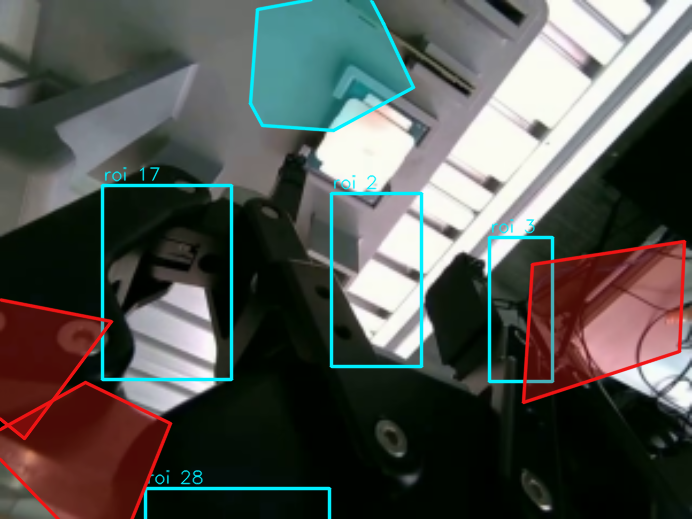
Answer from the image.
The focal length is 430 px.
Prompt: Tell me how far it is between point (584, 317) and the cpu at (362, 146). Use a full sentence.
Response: The Euclidean distance from point (584, 317) to the cpu at (362, 146) measures 1.231 m.

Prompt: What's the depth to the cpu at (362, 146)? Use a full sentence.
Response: The cpu at (362, 146) appears at a camera distance of 0.230 m.

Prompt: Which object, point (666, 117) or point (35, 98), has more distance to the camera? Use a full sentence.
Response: Ranking point (666, 117) and point (35, 98) by depth, the farther comes out as point (666, 117).

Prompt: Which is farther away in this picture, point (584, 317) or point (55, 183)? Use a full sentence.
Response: Comparing point (55, 183) and point (584, 317), the more distant object is point (584, 317).

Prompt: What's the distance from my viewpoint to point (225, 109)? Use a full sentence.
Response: The range from the camera to point (225, 109) is 0.235 m.

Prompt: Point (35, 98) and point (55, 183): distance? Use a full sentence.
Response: The segment joining point (35, 98) and point (55, 183) has a length of 0.141 m.

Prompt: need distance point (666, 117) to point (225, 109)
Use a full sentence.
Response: From point (666, 117) to point (225, 109) it is 1.202 m.

